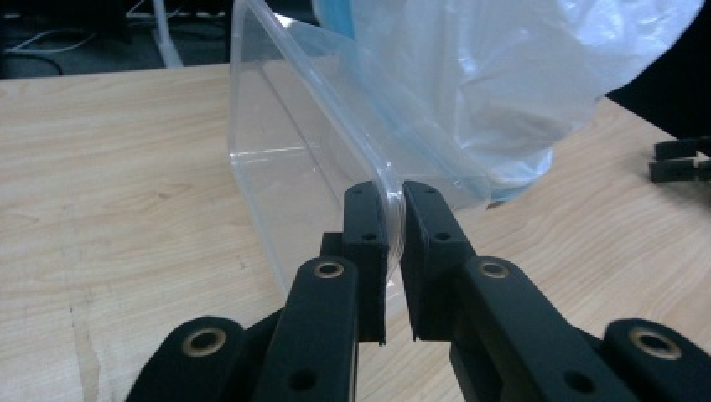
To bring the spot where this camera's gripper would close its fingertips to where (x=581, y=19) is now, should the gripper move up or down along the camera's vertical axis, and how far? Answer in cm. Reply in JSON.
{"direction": "up", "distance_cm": 10.4}

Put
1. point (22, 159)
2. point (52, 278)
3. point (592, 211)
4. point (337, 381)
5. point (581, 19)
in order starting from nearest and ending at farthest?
point (337, 381) < point (581, 19) < point (52, 278) < point (22, 159) < point (592, 211)

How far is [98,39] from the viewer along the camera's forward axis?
161.8 cm

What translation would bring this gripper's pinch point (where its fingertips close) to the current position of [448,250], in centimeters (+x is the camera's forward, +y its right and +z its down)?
(-3.5, 1.0, 0.3)

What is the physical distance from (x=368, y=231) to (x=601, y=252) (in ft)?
1.088

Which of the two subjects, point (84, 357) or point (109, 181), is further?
point (109, 181)

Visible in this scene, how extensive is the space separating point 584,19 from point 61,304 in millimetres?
335

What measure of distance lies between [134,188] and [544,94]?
0.297 meters

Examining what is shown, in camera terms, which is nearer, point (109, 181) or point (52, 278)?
point (52, 278)

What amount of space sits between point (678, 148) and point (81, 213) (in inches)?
25.14

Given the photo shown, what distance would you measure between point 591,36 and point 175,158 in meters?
0.310

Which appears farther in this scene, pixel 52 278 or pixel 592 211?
pixel 592 211

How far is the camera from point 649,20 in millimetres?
197

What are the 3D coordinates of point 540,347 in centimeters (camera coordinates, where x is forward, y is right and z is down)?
(5.3, 2.7, 2.1)

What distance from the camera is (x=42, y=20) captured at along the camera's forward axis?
1522 millimetres

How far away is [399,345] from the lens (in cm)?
23.3

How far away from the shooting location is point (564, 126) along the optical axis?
9.37 inches

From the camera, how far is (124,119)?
1.099ft

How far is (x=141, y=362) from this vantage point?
0.201 metres

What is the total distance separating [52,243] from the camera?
0.780 feet

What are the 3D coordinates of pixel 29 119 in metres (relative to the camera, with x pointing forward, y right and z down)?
(0.313, -0.283, -0.071)

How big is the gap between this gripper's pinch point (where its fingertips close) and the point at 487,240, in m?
0.226

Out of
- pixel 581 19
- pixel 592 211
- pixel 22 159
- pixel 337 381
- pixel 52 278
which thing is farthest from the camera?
pixel 592 211

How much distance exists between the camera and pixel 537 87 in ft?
0.706

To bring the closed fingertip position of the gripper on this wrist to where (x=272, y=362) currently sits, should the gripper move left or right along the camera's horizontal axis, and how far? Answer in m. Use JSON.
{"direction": "left", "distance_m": 0.021}

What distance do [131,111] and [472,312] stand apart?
380mm

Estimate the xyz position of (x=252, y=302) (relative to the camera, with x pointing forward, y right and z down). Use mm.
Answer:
(237, -67, 66)
